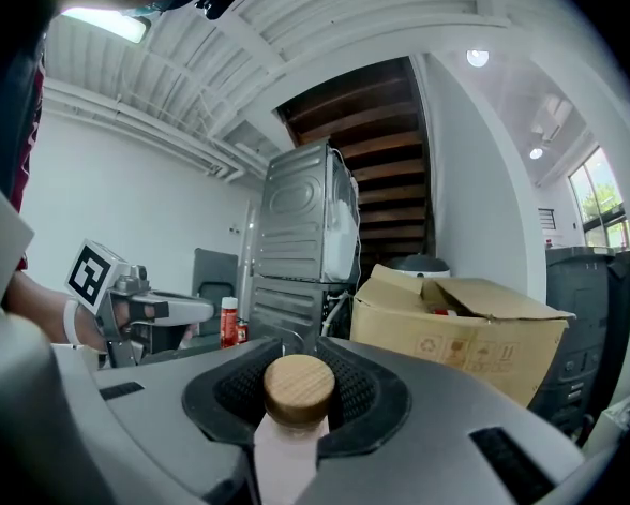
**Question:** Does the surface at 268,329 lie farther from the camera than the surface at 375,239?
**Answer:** nope

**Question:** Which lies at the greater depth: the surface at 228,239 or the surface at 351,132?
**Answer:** the surface at 228,239

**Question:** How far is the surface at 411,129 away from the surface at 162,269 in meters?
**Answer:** 3.00 m

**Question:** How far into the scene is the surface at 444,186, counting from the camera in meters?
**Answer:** 1.33 m

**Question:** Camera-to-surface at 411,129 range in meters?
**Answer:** 1.19 m

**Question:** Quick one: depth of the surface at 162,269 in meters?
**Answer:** 1.42 m

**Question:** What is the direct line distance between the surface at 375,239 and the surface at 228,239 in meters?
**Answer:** 2.14 m

